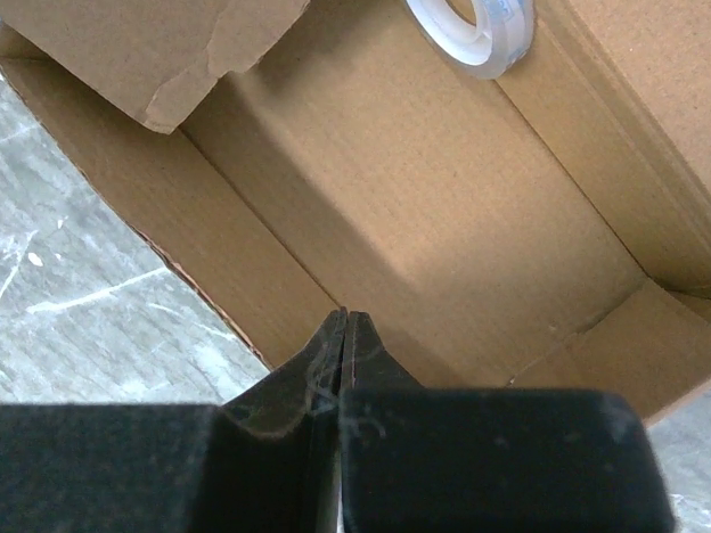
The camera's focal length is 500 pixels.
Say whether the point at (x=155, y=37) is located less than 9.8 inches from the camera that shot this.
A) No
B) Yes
B) Yes
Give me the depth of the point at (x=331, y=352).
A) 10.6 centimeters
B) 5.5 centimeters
A) 10.6 centimeters
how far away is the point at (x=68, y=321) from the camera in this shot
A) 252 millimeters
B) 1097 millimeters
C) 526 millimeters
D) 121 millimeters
A) 252 millimeters
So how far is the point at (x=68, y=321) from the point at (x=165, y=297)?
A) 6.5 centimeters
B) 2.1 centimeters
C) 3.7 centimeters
A) 6.5 centimeters
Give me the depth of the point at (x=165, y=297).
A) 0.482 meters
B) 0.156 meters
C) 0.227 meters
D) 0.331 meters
C) 0.227 meters
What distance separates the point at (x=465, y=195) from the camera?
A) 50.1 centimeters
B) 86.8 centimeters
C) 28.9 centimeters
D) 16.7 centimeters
D) 16.7 centimeters
